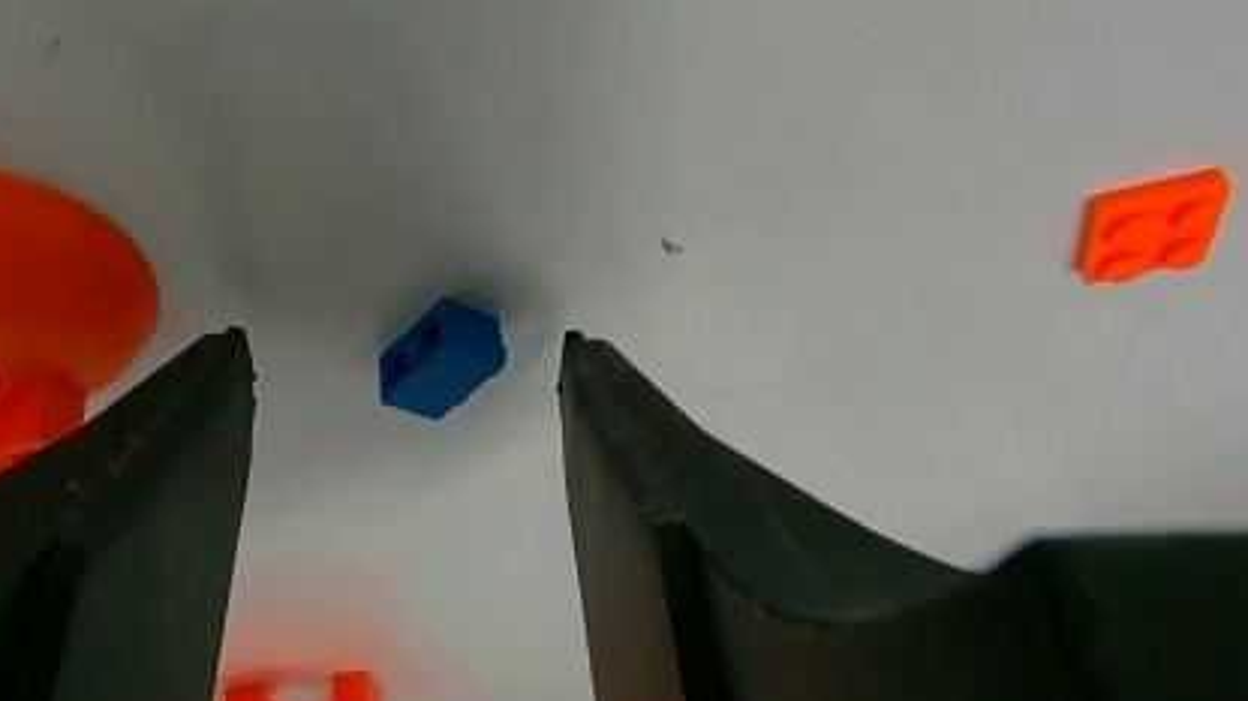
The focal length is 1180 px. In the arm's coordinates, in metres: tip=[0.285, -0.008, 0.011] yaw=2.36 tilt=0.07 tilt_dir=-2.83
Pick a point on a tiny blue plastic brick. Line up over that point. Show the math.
Tiny blue plastic brick: pixel (449, 350)
Spot straight below the gripper: (402, 303)
Error right in the picture ≈ 0.006 m
Error up in the picture ≈ -0.003 m
Picture right, in the arm's axes = (cos(yaw), sin(yaw)) = (cos(2.36), sin(2.36)) = (-0.710, 0.704)
Picture up, in the arm's axes = (-sin(yaw), cos(yaw)) = (-0.704, -0.710)
Move = error right × picture right + error up × picture up = 0.006 × (-0.710, 0.704) + (-0.003) × (-0.704, -0.710) = (-0.002, 0.006) m
Goal = tip + move = (0.285, -0.008) + (-0.002, 0.006) = (0.283, -0.002) m
Distance to move = √((-0.002)² + 0.006²) = 0.006 m
Lined up before the move (within 0.02 m)? 0.006 < 0.02, so yes
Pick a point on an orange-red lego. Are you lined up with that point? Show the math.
Orange-red lego: pixel (1150, 227)
Spot straight below the gripper: (402, 303)
Error right in the picture ≈ 0.097 m
Error up in the picture ≈ 0.010 m
Picture right, in the arm's axes = (cos(yaw), sin(yaw)) = (cos(2.36), sin(2.36)) = (-0.710, 0.704)
Picture up, in the arm's axes = (-sin(yaw), cos(yaw)) = (-0.704, -0.710)
Move = error right × picture right + error up × picture up = 0.097 × (-0.710, 0.704) + 0.010 × (-0.704, -0.710) = (-0.076, 0.061) m
Goal = tip + move = (0.285, -0.008) + (-0.076, 0.061) = (0.209, 0.053) m
Distance to move = √((-0.076)² + 0.061²) = 0.097 m
Lined up (within 0.02 m)? 0.097 ≥ 0.02, so no
